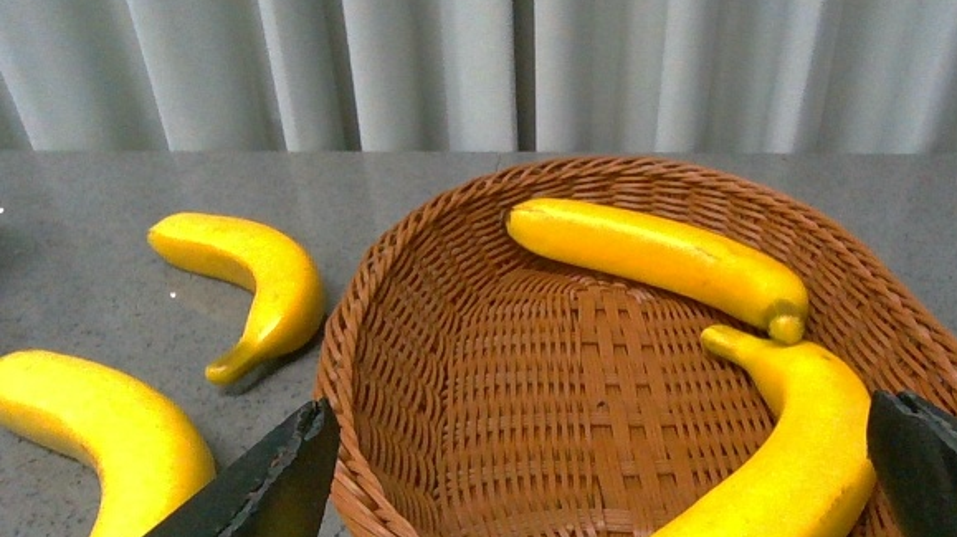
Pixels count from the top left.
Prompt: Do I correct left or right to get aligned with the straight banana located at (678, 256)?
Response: Easy: right.

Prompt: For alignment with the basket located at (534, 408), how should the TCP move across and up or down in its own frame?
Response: Move 0.6 centimetres left and 14.9 centimetres down.

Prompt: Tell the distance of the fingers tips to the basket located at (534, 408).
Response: Estimated at 22.1 centimetres.

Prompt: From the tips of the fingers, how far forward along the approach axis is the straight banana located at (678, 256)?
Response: 24.7 centimetres in the pointing direction.

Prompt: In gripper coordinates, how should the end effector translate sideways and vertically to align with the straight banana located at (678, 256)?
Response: You'd move 7.5 centimetres right and 11.2 centimetres down.

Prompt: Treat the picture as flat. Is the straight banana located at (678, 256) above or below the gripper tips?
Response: The straight banana located at (678, 256) appears above the gripper tips in the picture.

